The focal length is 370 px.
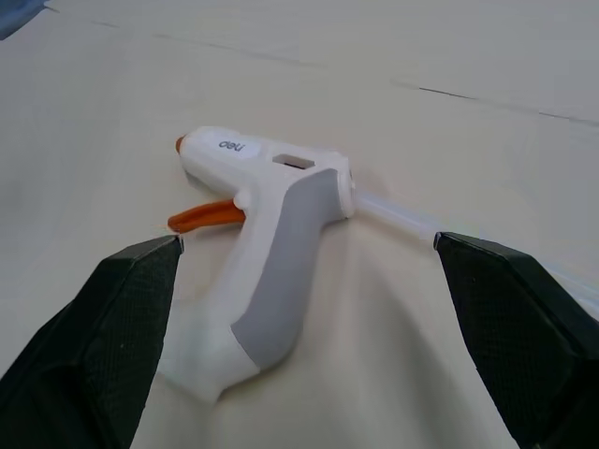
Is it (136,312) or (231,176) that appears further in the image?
(231,176)

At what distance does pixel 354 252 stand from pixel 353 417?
0.07 metres

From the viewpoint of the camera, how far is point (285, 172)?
0.16 meters

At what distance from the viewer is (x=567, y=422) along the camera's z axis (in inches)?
2.31

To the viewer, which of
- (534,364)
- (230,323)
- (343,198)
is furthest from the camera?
(343,198)

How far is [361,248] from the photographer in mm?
168

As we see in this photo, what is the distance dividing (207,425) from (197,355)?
33mm

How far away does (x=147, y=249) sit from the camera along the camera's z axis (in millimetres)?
86

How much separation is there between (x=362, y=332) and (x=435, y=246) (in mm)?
56

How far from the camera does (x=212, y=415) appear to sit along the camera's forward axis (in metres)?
0.14

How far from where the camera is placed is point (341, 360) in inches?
5.52

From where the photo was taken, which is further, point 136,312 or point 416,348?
point 416,348

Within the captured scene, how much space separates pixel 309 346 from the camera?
0.476 ft

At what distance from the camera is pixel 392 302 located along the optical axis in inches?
5.93

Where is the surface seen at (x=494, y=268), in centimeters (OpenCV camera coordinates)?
(4.1, 0.9, 7.5)

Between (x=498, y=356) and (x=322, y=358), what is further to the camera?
(x=322, y=358)

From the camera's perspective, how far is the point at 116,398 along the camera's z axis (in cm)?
6.3

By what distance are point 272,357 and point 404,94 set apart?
0.604ft

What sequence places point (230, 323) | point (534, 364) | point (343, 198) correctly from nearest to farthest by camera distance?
point (534, 364) → point (230, 323) → point (343, 198)

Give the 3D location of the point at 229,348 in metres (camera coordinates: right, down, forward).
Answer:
(-0.021, 0.040, 0.119)

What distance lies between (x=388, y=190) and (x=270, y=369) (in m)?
0.10

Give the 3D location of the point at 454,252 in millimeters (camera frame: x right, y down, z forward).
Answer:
(41, 7, 94)

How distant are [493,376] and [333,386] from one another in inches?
2.81
